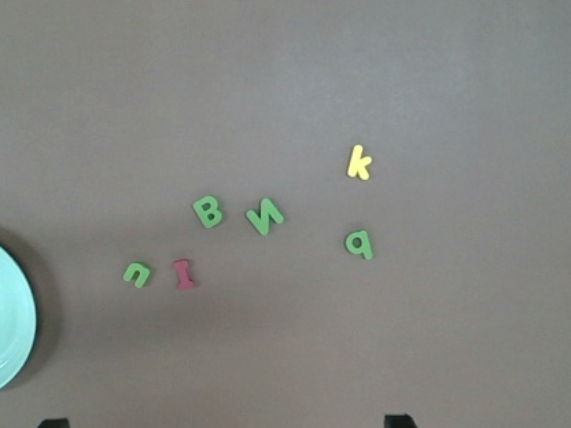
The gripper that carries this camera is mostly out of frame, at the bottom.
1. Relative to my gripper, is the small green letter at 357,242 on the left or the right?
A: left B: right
B
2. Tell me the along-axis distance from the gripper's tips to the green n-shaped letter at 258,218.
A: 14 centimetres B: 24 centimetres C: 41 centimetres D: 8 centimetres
C
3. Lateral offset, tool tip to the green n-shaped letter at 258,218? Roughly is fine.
right by 1 centimetre
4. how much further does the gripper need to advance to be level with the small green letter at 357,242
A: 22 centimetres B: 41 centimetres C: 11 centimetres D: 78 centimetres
B
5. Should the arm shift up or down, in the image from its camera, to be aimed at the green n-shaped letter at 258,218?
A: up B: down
A
